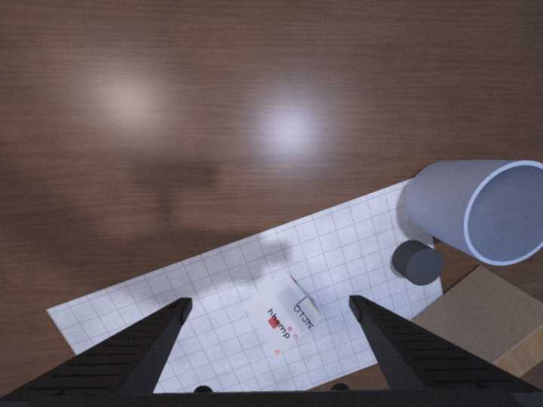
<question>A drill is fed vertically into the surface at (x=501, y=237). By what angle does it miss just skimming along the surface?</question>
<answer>around 2°</answer>
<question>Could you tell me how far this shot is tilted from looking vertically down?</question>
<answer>around 14°</answer>
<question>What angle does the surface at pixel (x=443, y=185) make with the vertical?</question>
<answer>around 2°</answer>
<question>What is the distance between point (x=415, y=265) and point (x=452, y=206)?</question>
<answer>around 8.3 centimeters</answer>
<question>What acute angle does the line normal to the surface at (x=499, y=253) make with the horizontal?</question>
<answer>around 1°</answer>
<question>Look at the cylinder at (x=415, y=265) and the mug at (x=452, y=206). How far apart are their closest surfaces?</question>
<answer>around 1.2 centimeters</answer>
